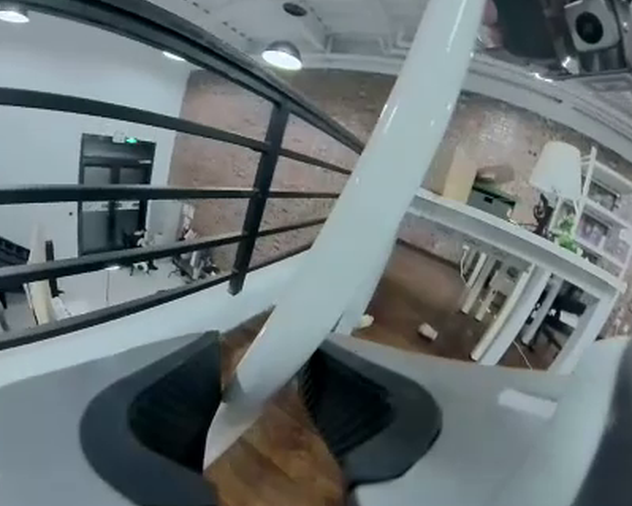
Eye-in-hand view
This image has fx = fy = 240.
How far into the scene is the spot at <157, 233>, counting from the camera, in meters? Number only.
5.581
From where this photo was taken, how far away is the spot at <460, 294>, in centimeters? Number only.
248.5
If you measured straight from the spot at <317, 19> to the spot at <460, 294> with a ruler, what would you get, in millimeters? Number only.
4223
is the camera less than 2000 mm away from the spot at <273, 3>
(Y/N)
N
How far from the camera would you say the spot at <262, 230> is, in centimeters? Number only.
101.4
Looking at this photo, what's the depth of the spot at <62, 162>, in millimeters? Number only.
2944
